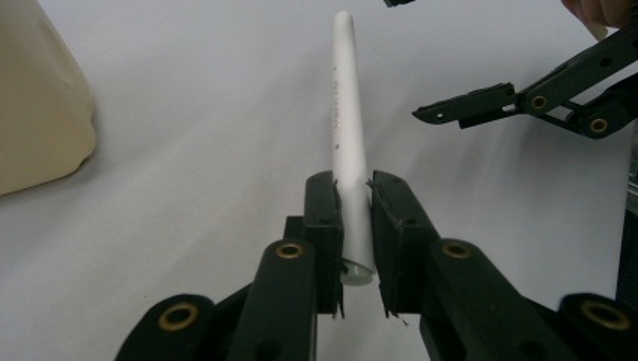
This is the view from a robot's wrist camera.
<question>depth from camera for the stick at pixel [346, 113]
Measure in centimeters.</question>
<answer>11.5</answer>
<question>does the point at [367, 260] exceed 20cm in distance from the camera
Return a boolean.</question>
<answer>False</answer>
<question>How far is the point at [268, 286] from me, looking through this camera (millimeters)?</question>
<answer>60</answer>
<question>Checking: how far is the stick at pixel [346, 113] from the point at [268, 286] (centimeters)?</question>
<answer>7.2</answer>
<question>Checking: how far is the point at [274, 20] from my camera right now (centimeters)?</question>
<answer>26.1</answer>
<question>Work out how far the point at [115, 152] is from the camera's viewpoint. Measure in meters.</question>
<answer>0.181</answer>
